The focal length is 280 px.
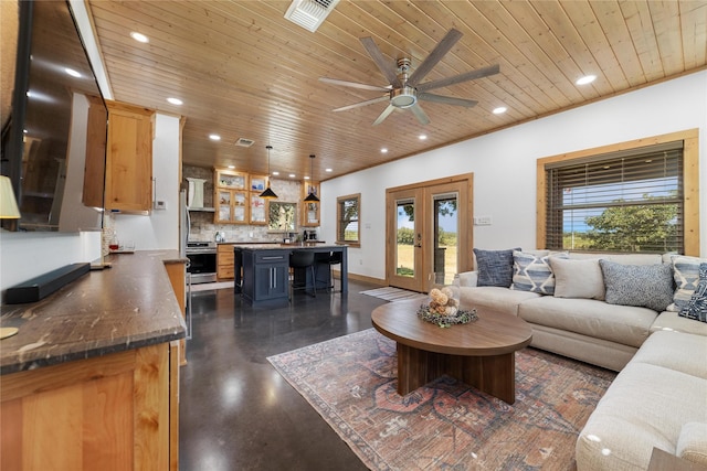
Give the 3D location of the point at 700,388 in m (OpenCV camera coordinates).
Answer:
(1.53, 0.68, 1.22)

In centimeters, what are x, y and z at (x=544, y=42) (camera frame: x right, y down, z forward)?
(160, -163, 234)

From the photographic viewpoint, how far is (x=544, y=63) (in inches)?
104

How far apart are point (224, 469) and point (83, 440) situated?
3.16 ft

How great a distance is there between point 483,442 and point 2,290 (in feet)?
7.06

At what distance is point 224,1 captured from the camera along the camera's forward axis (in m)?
1.92

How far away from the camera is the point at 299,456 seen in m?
1.45

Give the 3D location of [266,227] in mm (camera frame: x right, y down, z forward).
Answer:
(-2409, -215, 7723)

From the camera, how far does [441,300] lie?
212cm

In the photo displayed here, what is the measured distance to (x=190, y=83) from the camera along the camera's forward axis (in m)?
2.94

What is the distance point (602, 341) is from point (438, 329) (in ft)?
5.02

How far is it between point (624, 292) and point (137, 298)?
354 cm

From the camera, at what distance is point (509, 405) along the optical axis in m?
1.85

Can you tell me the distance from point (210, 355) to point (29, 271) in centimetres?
183

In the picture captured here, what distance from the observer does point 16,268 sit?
0.96 m

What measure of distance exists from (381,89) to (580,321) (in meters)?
2.62

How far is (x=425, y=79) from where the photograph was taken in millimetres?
2945

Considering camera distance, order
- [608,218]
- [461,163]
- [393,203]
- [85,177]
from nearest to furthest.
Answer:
[85,177]
[608,218]
[461,163]
[393,203]

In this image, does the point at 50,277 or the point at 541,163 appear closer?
the point at 50,277

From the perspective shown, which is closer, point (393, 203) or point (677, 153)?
point (677, 153)

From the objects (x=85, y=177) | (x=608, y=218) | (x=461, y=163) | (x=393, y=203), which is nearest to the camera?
(x=85, y=177)

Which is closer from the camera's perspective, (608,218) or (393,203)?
(608,218)

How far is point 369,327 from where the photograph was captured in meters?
3.41
